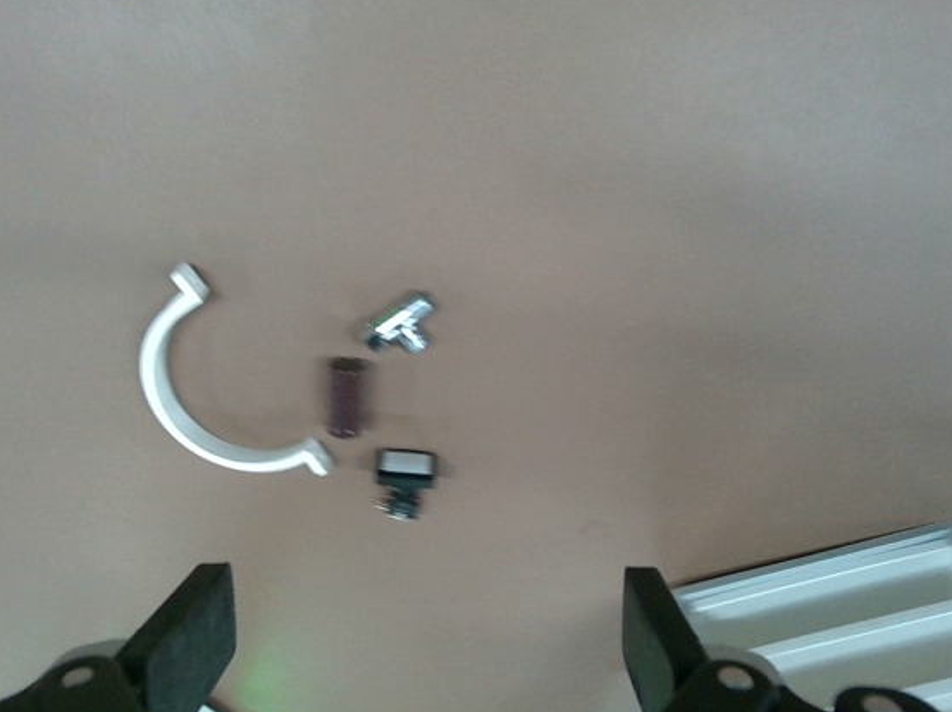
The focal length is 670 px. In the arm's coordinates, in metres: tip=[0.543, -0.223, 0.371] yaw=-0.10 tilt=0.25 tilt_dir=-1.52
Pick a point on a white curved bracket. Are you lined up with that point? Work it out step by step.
White curved bracket: at (167, 410)
Going straight down, the gripper lands at: (437, 271)
Offset right in the image ~ -0.222 m
Offset up in the image ~ -0.106 m
Image right, in the arm's axes = (cos(yaw), sin(yaw)) = (cos(-0.10), sin(-0.10)) = (0.995, -0.100)
Image up, in the arm's axes = (-sin(yaw), cos(yaw)) = (0.100, 0.995)
Move = offset right * image right + offset up * image up = -0.222 * (0.995, -0.100) + (-0.106) * (0.100, 0.995) = (-0.231, -0.083) m
Goal = tip + move = (0.543, -0.223) + (-0.231, -0.083) = (0.312, -0.306) m
Length of the move = sqrt((-0.231)**2 + (-0.083)**2) = 0.245 m
Lined up (within 0.02 m)? 0.245 >= 0.02, so no
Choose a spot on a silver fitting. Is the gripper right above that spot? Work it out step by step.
Silver fitting: at (398, 324)
Going straight down, the gripper lands at: (437, 271)
Offset right in the image ~ -0.031 m
Offset up in the image ~ -0.037 m
Image right, in the arm's axes = (cos(yaw), sin(yaw)) = (cos(-0.10), sin(-0.10)) = (0.995, -0.100)
Image up, in the arm's axes = (-sin(yaw), cos(yaw)) = (0.100, 0.995)
Move = offset right * image right + offset up * image up = -0.031 * (0.995, -0.100) + (-0.037) * (0.100, 0.995) = (-0.035, -0.034) m
Goal = tip + move = (0.543, -0.223) + (-0.035, -0.034) = (0.508, -0.257) m
Length of the move = sqrt((-0.035)**2 + (-0.034)**2) = 0.049 m
Lined up (within 0.02 m)? 0.049 >= 0.02, so no
